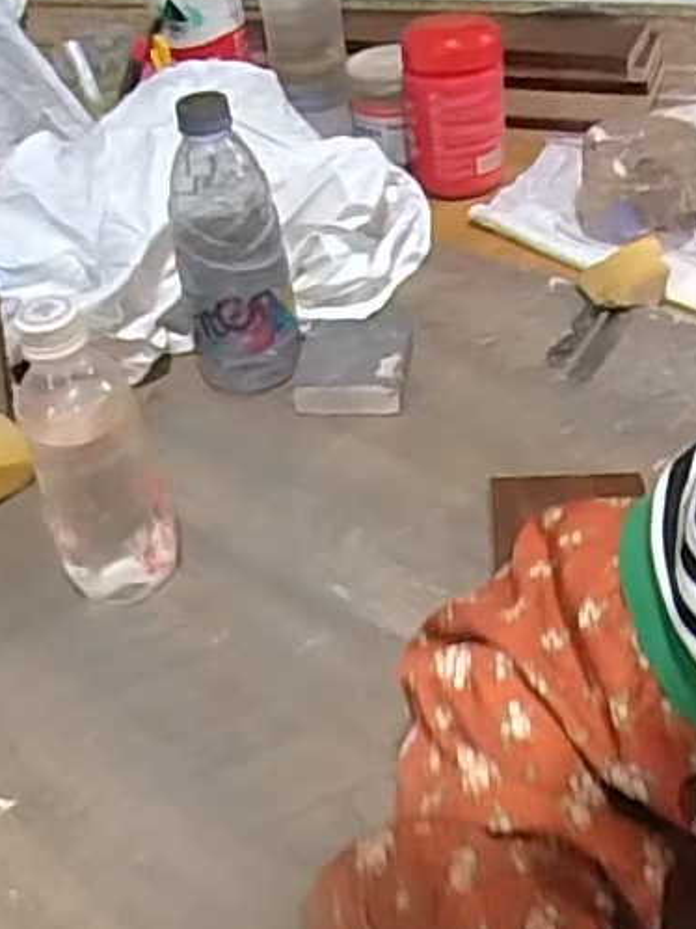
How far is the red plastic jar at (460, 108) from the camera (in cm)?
93.7
